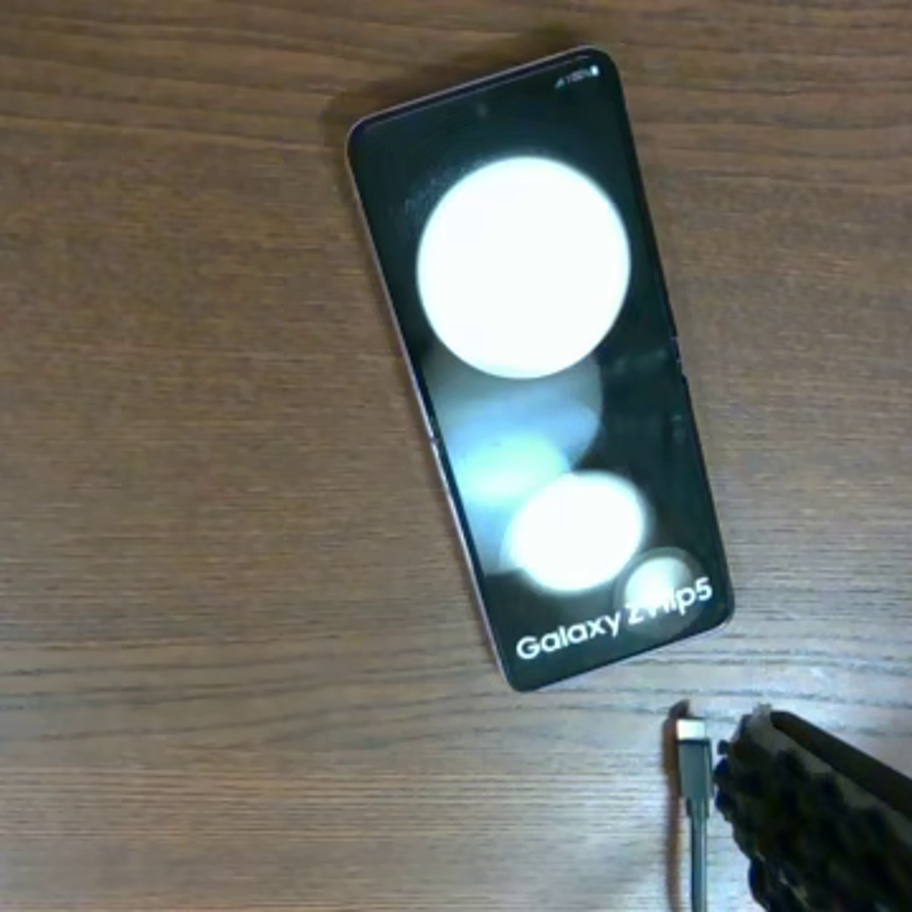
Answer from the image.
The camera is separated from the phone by 21 cm.
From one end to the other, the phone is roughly 16 cm.
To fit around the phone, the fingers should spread 7 cm.
